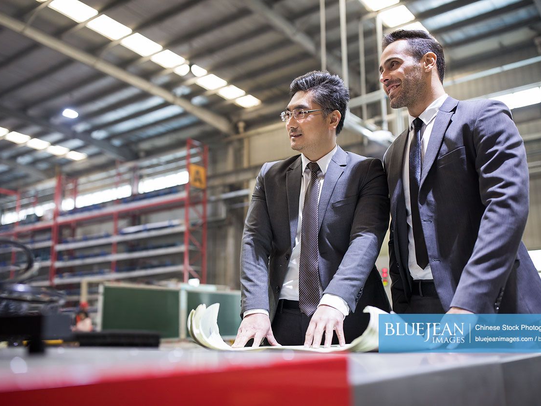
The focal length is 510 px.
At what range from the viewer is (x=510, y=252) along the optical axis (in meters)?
1.06

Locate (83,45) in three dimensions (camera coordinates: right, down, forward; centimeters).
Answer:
(-376, -317, 1034)

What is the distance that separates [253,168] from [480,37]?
19.7ft

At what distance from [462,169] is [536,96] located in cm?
986

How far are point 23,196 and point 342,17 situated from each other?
15.9 metres

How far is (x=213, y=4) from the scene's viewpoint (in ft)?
29.7

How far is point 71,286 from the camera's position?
56.8 feet

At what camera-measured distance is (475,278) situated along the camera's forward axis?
3.36 feet

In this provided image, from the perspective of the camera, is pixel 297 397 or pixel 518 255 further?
pixel 518 255

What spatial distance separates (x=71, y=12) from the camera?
9.18 metres

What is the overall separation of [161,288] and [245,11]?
5.13 meters

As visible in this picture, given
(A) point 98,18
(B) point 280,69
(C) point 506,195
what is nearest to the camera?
(C) point 506,195

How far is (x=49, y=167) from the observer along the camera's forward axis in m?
17.9

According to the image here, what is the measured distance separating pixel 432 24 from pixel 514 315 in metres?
9.42

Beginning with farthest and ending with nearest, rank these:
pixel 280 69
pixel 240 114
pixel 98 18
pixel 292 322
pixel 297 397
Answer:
pixel 240 114
pixel 280 69
pixel 98 18
pixel 292 322
pixel 297 397

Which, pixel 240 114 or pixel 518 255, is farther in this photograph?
pixel 240 114

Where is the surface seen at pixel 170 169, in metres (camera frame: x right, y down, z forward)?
(-3.05, -1.03, 15.73)

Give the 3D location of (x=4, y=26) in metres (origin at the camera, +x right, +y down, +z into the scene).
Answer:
(-4.72, -3.13, 9.13)

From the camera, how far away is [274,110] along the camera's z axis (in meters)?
13.0

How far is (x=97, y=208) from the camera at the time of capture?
16070mm

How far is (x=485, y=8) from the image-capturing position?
902 cm

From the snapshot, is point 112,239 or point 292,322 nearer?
point 292,322

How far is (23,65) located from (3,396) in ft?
41.4
